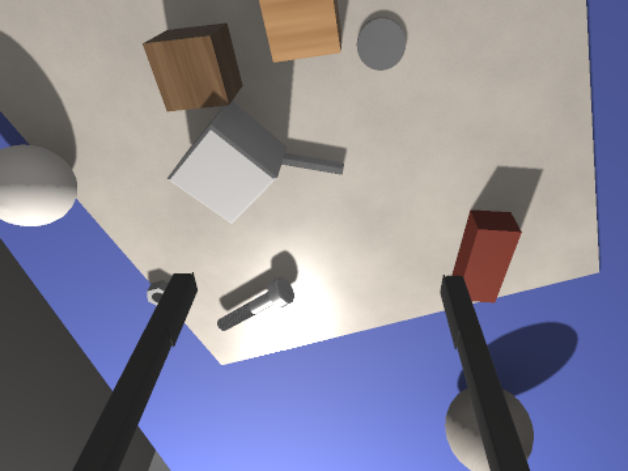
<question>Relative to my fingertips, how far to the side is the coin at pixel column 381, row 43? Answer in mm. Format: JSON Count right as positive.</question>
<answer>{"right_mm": 28}</answer>
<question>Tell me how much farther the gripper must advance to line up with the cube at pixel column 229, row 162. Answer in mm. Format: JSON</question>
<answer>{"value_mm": 45}</answer>
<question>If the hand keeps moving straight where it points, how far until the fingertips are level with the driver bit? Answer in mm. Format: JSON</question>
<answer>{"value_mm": 76}</answer>
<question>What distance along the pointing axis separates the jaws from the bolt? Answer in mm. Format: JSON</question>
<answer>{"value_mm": 67}</answer>
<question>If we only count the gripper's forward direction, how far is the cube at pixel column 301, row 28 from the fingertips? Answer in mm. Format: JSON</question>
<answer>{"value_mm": 52}</answer>
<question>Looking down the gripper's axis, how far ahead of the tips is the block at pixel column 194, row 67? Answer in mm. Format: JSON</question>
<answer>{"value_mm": 53}</answer>
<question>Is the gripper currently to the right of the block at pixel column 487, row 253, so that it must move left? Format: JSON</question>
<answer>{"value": false}</answer>
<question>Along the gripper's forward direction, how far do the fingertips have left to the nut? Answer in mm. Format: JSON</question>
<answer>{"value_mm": 77}</answer>
